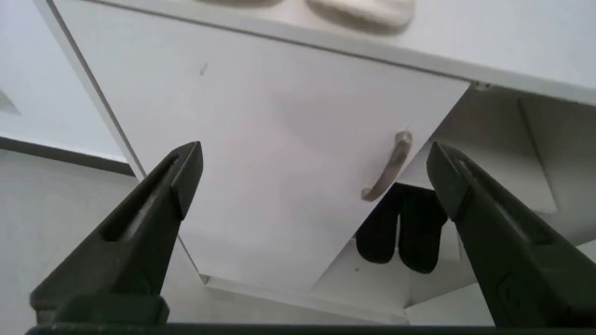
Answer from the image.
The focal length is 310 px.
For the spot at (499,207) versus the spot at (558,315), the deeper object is the spot at (499,207).
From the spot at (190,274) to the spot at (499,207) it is 825 millimeters.
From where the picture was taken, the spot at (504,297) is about 82 millimeters away.
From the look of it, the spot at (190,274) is 792 millimeters from the camera.
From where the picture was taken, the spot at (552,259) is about 72 millimeters away.
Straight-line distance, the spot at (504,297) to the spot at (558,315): 17 millimeters.
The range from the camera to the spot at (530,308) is 72 millimeters.
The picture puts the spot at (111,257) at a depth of 70 millimeters.
